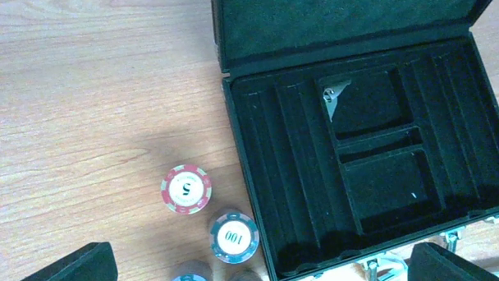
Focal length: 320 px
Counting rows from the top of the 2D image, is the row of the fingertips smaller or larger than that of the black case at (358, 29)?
Larger.
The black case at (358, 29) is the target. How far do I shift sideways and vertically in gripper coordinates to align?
Right 10 cm / up 4 cm.
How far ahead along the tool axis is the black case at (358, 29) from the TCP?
28 cm.
